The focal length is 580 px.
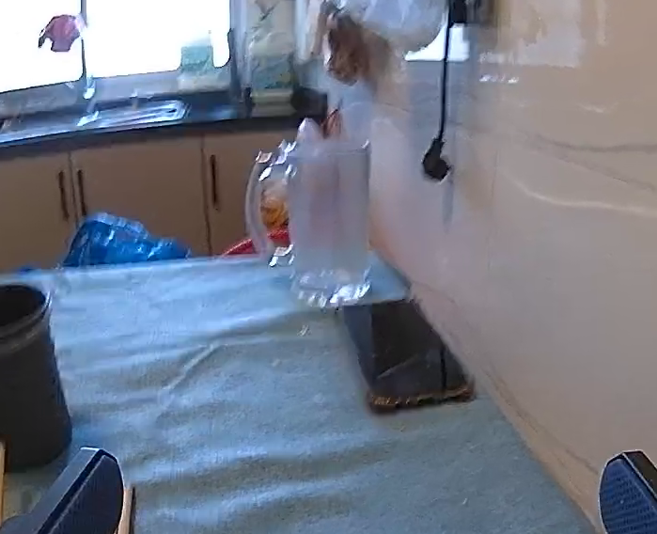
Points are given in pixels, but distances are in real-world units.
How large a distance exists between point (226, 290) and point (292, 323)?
0.109m

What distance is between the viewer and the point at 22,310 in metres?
0.348

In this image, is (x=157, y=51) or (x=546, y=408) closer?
(x=546, y=408)

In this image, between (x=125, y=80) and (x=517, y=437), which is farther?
(x=125, y=80)

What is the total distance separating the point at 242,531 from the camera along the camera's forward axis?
289 mm

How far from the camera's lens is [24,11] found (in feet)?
5.929

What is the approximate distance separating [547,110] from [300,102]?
1.290 m

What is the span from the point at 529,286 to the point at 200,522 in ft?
1.355

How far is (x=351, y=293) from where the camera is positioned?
573 millimetres

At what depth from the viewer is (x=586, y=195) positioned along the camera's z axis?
0.461 metres

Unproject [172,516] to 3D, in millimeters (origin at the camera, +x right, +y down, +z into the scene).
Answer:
(-90, 140, 298)

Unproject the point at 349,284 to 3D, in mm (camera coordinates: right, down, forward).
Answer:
(20, 17, 573)

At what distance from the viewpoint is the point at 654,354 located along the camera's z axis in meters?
0.383

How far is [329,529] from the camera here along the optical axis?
0.952 ft

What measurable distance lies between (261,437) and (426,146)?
56.8cm

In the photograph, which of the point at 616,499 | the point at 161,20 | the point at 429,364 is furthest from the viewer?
the point at 161,20

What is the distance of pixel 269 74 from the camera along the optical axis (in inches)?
73.28
